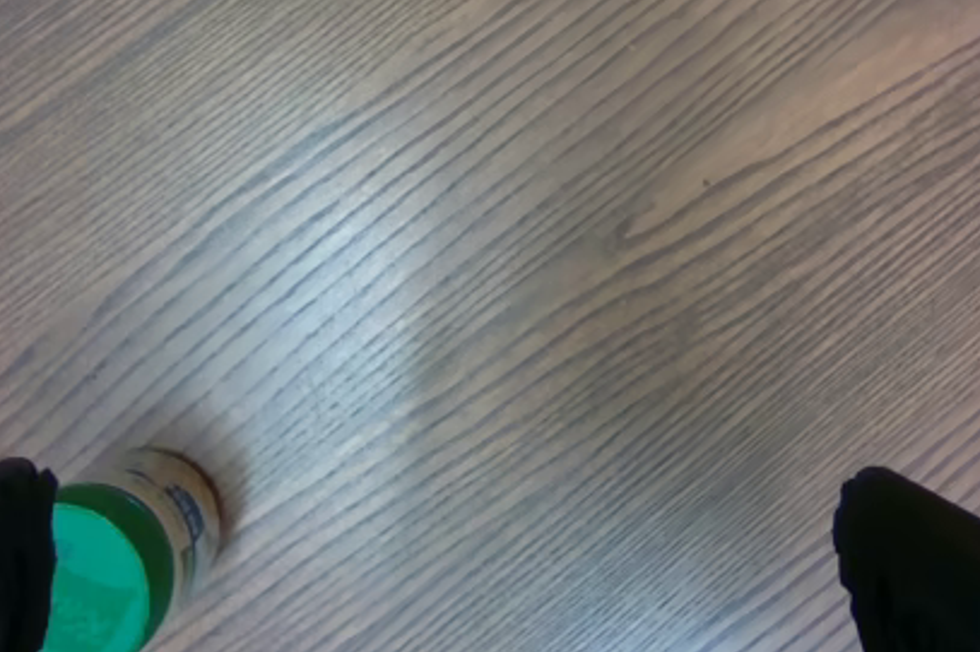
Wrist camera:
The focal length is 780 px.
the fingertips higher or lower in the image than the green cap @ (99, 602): higher
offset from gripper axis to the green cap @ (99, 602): left: 0.12 metres, down: 0.16 metres
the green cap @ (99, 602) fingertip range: 0.23 metres
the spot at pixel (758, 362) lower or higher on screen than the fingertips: higher
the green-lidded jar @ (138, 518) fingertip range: 0.22 metres
